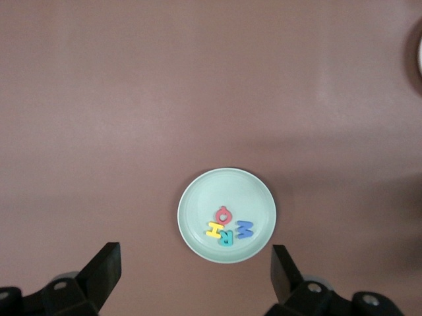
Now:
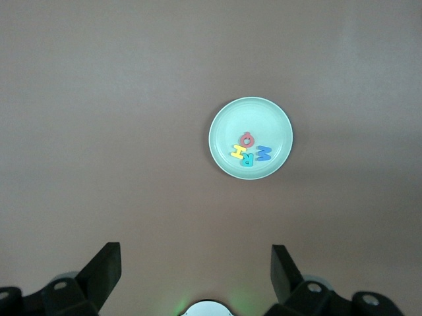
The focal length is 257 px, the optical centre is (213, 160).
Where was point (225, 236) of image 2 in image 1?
out of view
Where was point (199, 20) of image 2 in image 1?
[157, 86]
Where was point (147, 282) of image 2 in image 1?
out of view
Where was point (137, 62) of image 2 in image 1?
[89, 137]
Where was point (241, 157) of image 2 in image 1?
[218, 235]
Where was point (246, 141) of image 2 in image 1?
[222, 217]
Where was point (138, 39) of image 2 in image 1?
[89, 111]
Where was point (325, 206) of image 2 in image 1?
hidden
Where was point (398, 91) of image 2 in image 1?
[389, 147]
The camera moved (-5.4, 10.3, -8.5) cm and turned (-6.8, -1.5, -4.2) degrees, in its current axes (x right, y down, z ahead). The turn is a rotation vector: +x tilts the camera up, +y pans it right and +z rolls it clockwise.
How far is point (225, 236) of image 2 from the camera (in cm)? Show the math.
Match in image 1: out of view, so can't triangulate
Estimated depth ≈ 69.4 cm
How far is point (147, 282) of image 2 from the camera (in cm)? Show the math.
Match in image 1: out of view, so can't triangulate
Estimated depth ≈ 73.0 cm
